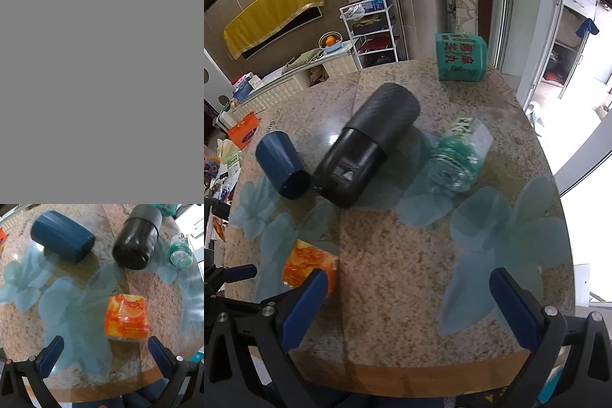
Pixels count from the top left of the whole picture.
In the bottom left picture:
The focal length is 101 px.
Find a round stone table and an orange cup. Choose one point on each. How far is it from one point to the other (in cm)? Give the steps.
Round stone table: pixel (158, 301), depth ~ 19.5 cm
Orange cup: pixel (126, 318), depth ~ 12.0 cm
Difference across the image ~ 9.0 cm
Depth difference = 19.5 - 12.0 = 7.5 cm
Distance = sqrt(difference across the image**2 + depth difference**2) = sqrt(9.0**2 + 7.5**2) = 11.7 cm
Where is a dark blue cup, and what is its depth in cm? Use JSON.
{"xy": [63, 237], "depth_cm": 11.2}
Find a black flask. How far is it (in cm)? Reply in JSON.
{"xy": [137, 240], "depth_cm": 12.0}
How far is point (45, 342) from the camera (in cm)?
15.7
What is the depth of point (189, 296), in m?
0.214
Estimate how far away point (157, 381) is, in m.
0.190
